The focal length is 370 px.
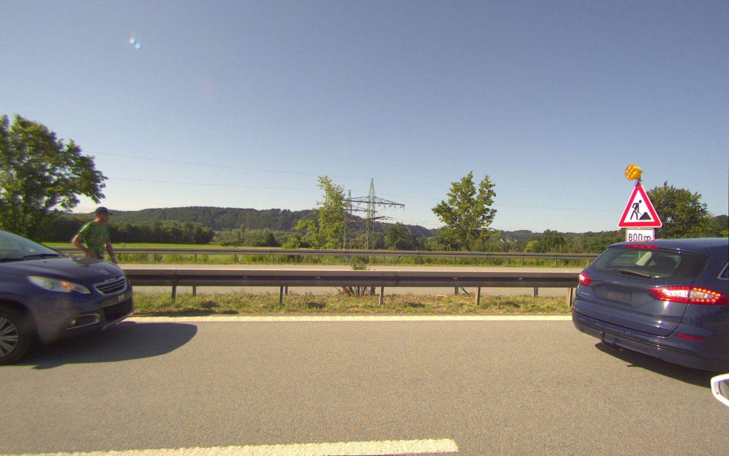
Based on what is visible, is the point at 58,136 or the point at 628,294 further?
the point at 58,136

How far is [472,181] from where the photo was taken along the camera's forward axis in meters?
28.7

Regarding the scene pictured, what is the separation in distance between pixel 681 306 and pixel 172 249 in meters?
20.4

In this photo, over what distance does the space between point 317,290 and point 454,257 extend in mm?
15085

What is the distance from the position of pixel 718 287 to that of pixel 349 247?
1718 cm

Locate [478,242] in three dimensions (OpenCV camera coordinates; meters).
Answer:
(7.39, 0.73, 24.79)

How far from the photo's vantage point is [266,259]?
65.0 feet

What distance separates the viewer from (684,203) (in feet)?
108

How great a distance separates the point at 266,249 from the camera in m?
19.8

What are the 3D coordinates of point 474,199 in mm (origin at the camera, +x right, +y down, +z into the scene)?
(7788, -2175, 27098)

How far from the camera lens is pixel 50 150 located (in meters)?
22.9

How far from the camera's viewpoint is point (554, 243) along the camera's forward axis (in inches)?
1035

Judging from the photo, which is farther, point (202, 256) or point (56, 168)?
point (56, 168)

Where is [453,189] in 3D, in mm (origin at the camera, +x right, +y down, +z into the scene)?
(6375, -2942, 27789)

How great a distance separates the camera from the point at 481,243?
24.9 meters

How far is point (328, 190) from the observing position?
80.0 ft

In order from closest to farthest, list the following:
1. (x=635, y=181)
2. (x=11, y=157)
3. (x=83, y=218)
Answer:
(x=83, y=218) < (x=635, y=181) < (x=11, y=157)

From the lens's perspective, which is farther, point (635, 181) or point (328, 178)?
point (328, 178)

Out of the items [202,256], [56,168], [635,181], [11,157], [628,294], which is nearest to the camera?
[628,294]

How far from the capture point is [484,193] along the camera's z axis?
2769 cm

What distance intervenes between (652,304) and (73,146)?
30.6 meters

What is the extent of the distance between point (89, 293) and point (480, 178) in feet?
87.2

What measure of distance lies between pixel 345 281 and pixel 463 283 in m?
2.30
